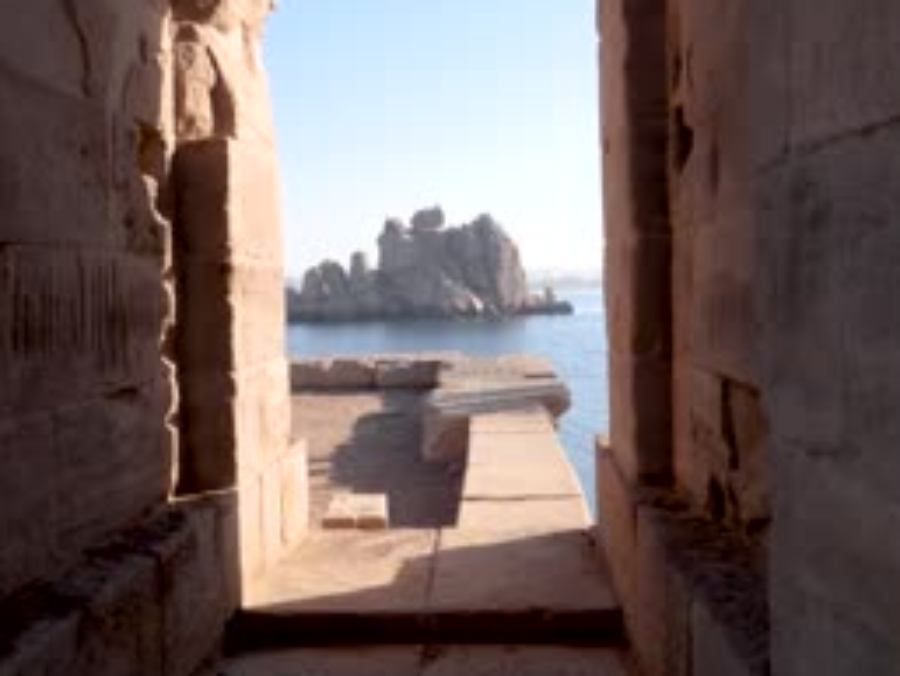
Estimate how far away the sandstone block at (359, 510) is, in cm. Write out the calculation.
Edges: (324, 510), (389, 511)
True size ≈ 33.0 cm
Size in pixels = √((389 - 324)² + (511 - 510)²) = 65 px
Focal length ≈ 1030 px
Depth = focal length · true size / size in pixels = 1030 · 33.0 / 65 = 522.9 cm
